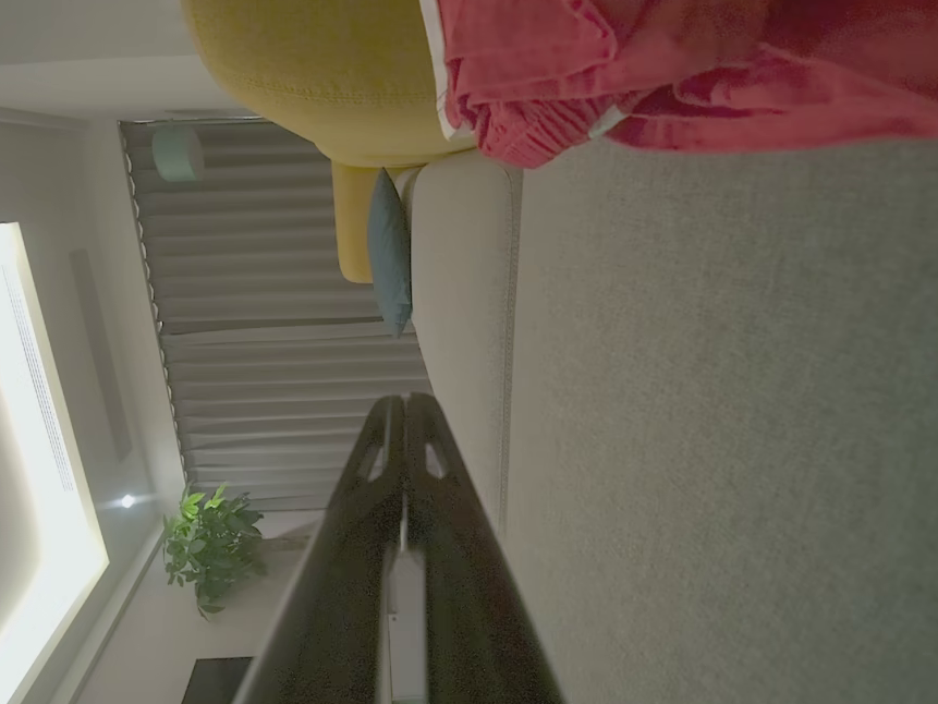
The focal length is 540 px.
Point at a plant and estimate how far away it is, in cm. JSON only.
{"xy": [212, 536], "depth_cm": 365.8}
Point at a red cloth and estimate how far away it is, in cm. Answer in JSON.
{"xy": [848, 49], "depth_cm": 10.0}
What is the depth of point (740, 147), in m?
0.157
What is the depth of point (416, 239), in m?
1.498
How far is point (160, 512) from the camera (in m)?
4.322
